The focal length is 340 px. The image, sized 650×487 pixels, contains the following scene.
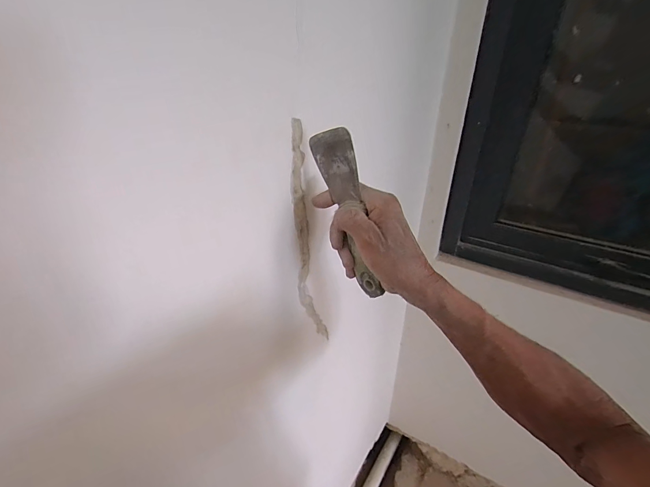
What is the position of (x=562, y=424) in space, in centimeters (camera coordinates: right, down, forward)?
(21.6, 16.6, 31.7)

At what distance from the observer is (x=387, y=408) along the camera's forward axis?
121.3 centimetres

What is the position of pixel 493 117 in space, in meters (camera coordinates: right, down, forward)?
(0.339, -0.251, 0.725)

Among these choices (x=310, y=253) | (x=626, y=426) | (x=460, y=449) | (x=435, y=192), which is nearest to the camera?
(x=626, y=426)

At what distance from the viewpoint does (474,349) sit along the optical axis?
343mm

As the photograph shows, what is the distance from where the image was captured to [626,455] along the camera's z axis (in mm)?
279

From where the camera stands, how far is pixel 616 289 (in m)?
0.723

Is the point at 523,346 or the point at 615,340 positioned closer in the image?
the point at 523,346

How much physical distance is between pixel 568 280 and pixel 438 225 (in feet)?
0.965

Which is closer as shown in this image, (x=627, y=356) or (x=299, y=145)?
(x=299, y=145)

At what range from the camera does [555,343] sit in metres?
0.818

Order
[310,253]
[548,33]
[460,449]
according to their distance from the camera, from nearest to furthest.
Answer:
[310,253] → [548,33] → [460,449]

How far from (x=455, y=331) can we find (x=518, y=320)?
0.594 meters

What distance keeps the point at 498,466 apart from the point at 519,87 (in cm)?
108.5

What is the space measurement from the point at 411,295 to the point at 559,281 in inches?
25.02

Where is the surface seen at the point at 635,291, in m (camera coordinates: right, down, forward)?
(0.607, 0.096, 0.703)

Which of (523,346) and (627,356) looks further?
(627,356)

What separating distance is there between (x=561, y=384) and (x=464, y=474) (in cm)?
112.7

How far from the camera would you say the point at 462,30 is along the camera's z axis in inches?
25.44

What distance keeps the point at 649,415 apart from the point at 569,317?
0.271 metres

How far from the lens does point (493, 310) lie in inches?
33.95

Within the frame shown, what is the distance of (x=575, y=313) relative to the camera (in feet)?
2.536

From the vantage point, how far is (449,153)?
763 millimetres
